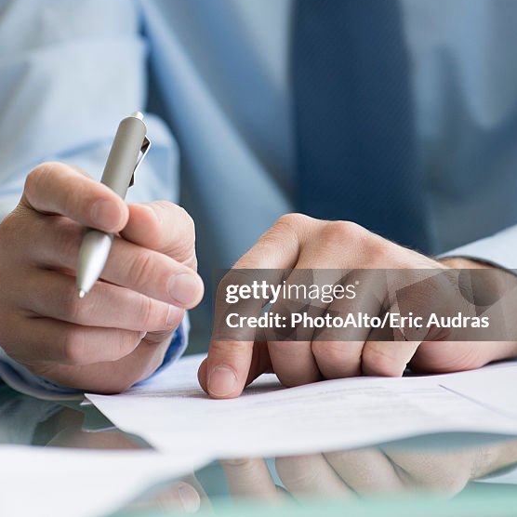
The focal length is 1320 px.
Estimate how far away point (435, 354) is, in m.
0.76
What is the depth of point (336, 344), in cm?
73.7
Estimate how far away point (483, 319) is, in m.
0.77
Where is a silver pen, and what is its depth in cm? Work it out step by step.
Position in the image: (120, 186)
Edges: (80, 296), (139, 113)
Size in the image = sqrt((139 - 80)^2 + (296 - 113)^2) = 192 px
Real size ≈ 10.5 cm
Depth = focal length * real size / size in the image = 1320 * 10.5 / 192 = 72.2 cm
